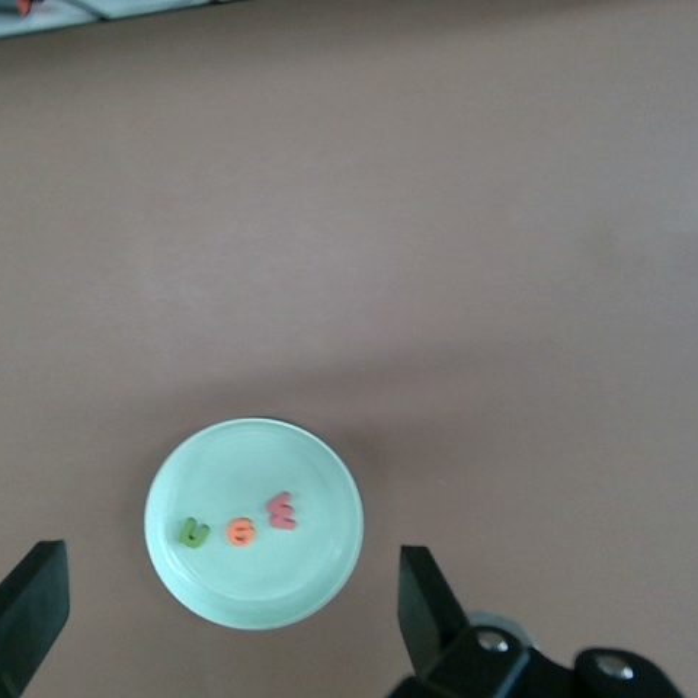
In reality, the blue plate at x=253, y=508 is 19.9 centimetres wide.
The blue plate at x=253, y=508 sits 53.6 centimetres from the camera.
